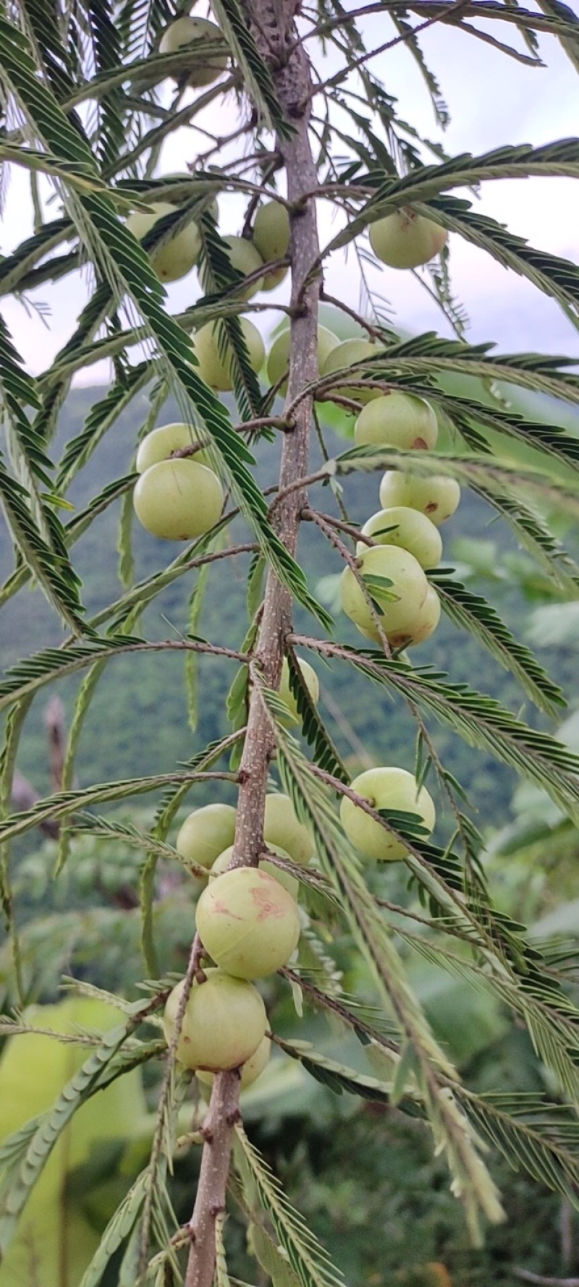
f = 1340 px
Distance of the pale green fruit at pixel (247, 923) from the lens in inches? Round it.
13

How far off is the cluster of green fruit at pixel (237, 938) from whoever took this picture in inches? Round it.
13

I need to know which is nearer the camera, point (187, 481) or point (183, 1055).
point (183, 1055)

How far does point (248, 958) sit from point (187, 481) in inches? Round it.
5

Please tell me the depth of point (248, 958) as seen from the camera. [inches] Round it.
13

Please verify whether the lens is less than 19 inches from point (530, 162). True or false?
true

